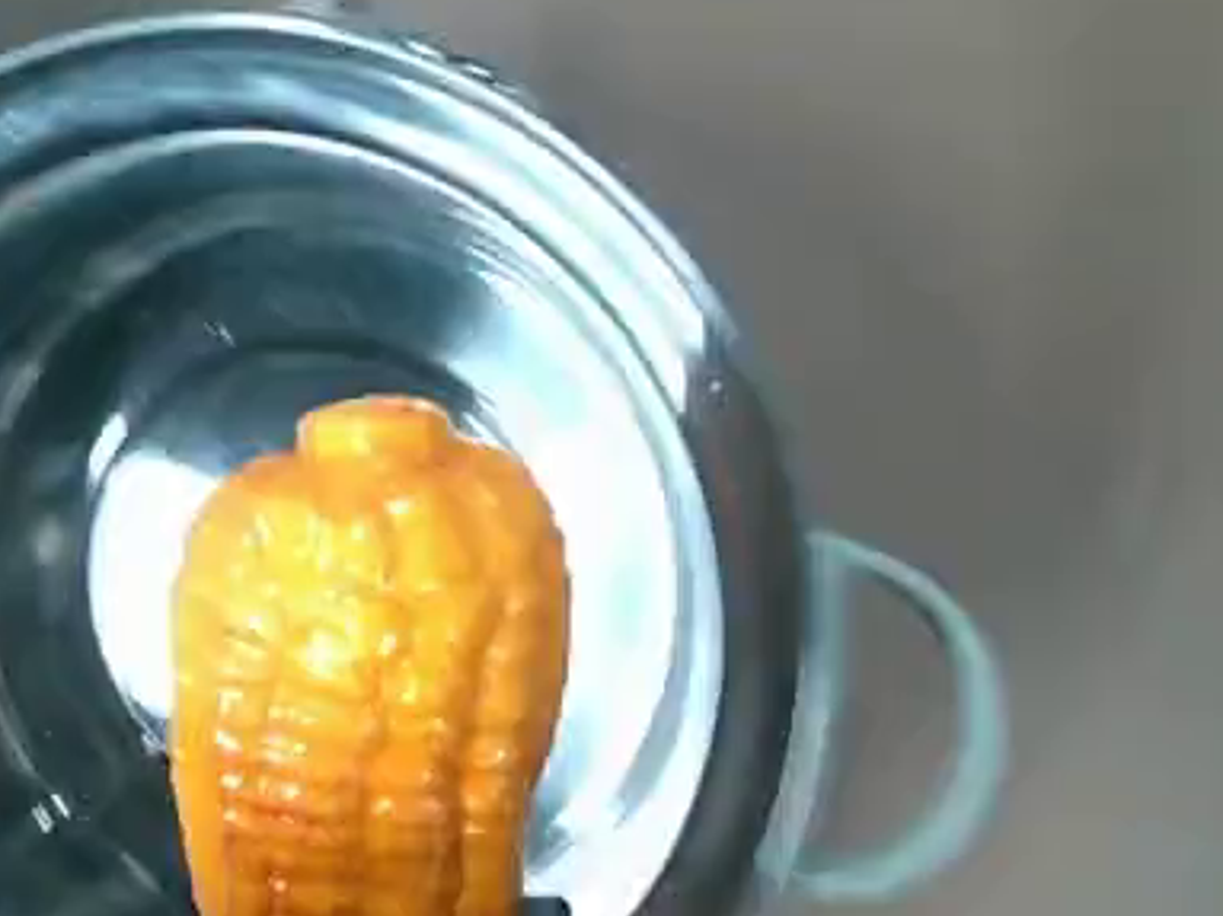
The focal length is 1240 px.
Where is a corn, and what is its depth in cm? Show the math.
Position in the image: (372, 585)
Endpoints: (184, 836), (523, 843)
Size in pixels = √((523 − 184)² + (843 − 836)²) = 339 px
True size ≈ 3.3 cm
Distance from the camera = focal length × true size ÷ size in pixels = 1240 × 3.3 ÷ 339 = 12.1 cm
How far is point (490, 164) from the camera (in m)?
0.215
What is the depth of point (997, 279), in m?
0.348
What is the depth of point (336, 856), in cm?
11.5
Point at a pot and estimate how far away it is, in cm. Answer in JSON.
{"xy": [394, 250], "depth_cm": 23.9}
